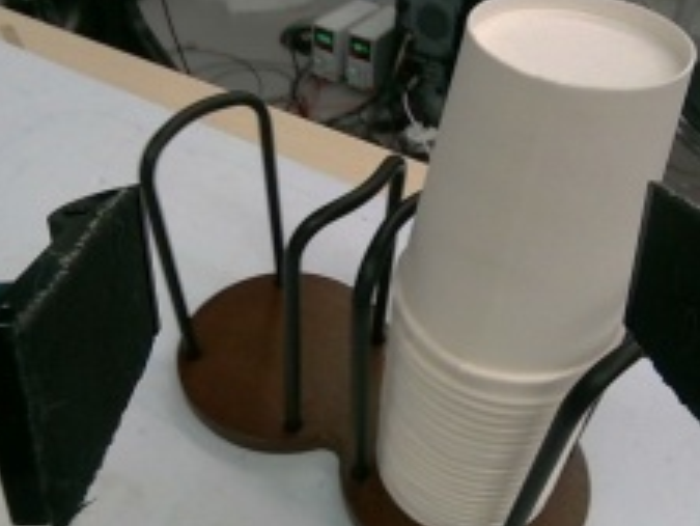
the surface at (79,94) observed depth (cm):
52.9
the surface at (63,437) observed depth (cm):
8.1
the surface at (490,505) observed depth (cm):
24.7
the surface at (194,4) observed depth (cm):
226.3
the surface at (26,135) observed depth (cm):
48.5
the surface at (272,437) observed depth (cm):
29.7
